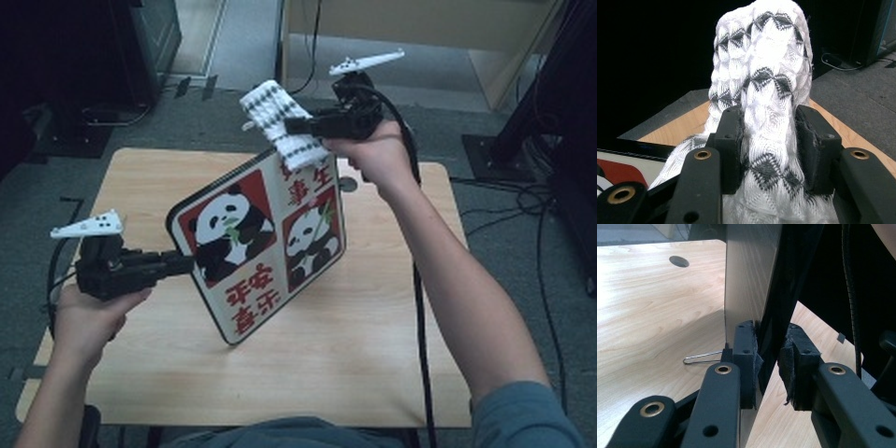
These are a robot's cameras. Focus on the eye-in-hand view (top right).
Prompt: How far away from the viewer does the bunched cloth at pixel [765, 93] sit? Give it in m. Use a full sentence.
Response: Seen from the camera, the bunched cloth at pixel [765, 93] lies at a depth of 0.084 metres.

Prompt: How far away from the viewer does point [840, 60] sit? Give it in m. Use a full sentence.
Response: Seen from the camera, point [840, 60] lies at a depth of 1.532 metres.

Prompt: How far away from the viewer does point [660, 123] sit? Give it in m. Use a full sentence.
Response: Seen from the camera, point [660, 123] lies at a depth of 1.333 metres.

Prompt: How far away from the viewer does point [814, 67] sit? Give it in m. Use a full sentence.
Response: Seen from the camera, point [814, 67] lies at a depth of 1.555 metres.

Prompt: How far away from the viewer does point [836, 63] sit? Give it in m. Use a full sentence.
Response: Seen from the camera, point [836, 63] lies at a depth of 1.525 metres.

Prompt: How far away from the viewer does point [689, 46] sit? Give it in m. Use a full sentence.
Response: Seen from the camera, point [689, 46] lies at a depth of 1.209 metres.

